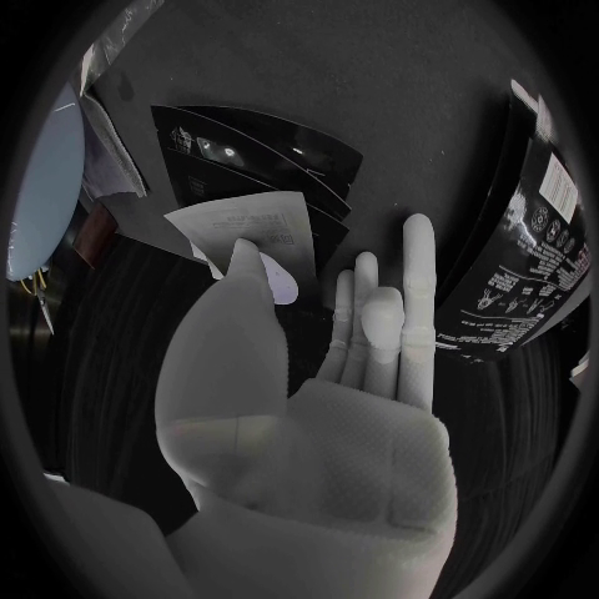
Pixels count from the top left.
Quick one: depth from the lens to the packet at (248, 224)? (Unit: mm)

115 millimetres

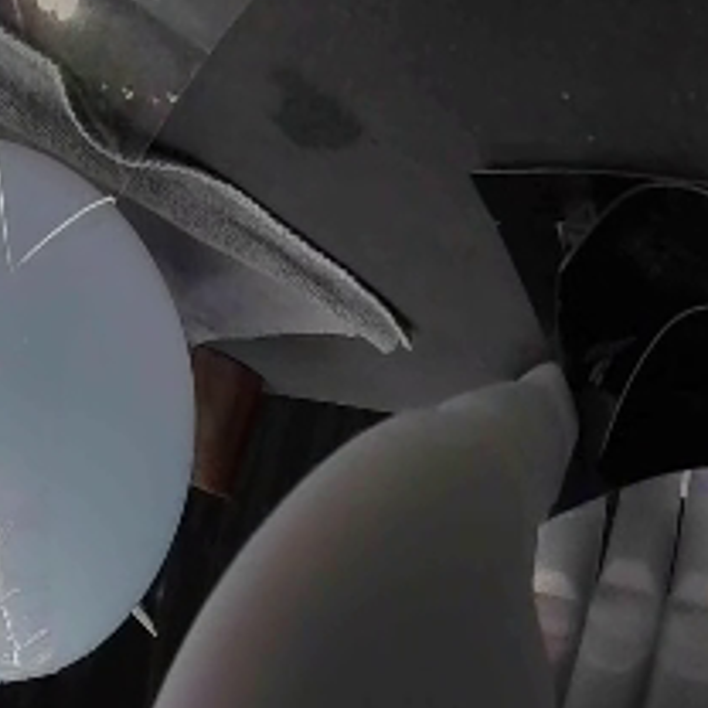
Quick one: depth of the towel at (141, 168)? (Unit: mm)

152 millimetres

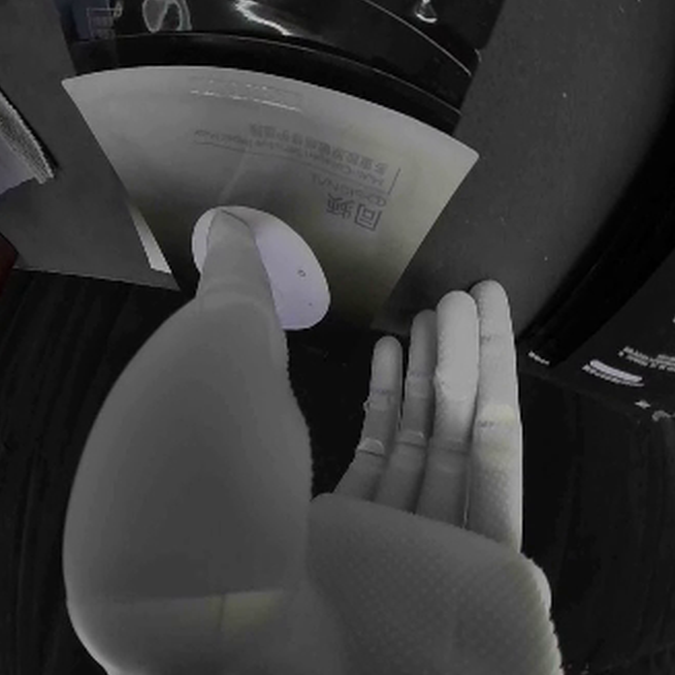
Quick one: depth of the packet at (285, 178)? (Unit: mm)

95 millimetres

